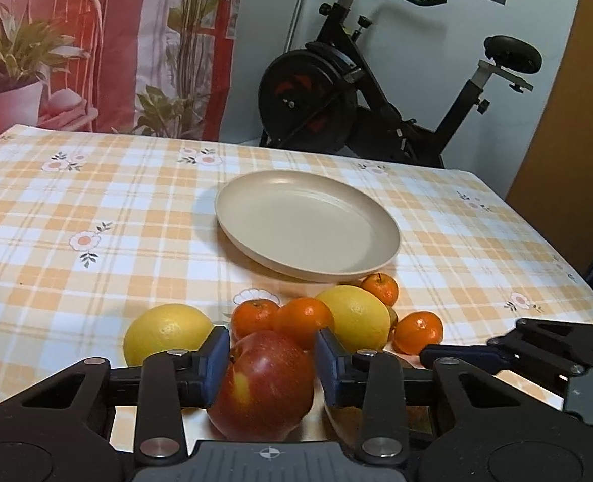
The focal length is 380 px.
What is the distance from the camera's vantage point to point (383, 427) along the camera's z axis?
0.220 ft

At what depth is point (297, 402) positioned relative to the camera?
7.59 inches

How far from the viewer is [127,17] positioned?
2.116 ft

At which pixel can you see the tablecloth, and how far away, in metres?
[26, 233], 0.306 metres

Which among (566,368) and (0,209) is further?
(0,209)

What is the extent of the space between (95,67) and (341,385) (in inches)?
31.27

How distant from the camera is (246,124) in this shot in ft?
5.621

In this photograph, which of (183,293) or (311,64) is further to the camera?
(311,64)

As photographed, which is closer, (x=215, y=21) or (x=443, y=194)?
(x=443, y=194)

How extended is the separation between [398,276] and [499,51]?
0.965 m

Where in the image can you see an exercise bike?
(380, 97)

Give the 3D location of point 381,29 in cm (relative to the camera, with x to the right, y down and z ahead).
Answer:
(38.2, -91.7, 142.9)

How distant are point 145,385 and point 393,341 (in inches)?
9.95

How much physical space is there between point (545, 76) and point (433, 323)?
1.380 m

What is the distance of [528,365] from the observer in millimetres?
175

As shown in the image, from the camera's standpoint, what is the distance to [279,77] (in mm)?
1486

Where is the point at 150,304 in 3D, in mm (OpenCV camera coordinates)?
(-116, 50, 282)

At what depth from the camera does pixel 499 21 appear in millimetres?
1130

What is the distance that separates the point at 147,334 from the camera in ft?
0.665
